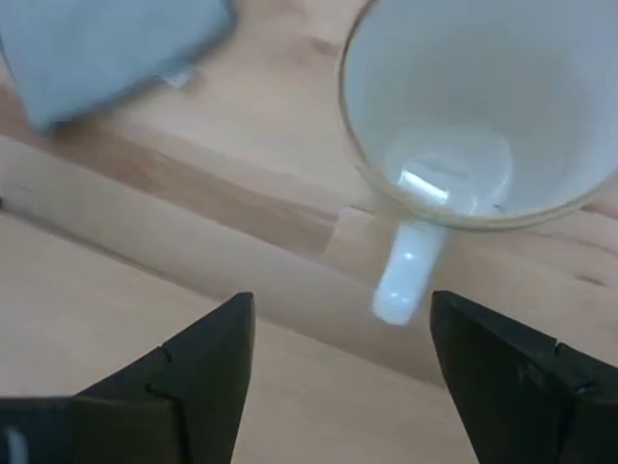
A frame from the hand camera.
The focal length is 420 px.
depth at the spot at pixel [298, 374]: 9.8 inches
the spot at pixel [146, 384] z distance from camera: 2.4 inches
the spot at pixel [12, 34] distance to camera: 11.7 inches
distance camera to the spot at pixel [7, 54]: 11.7 inches
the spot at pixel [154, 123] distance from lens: 11.2 inches
